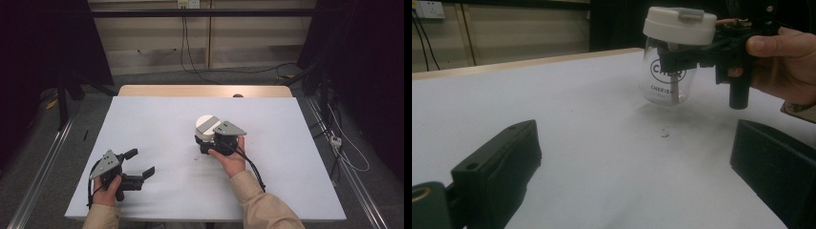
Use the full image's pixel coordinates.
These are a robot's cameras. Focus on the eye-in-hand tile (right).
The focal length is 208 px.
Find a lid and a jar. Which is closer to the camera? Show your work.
Lid: at (679, 25), depth ~ 21.8 cm
Jar: at (666, 77), depth ~ 25.6 cm
Compare the depths: 21.8 < 25.6
Closer: lid
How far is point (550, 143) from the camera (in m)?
0.23
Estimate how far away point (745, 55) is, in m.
0.21
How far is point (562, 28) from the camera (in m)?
1.69
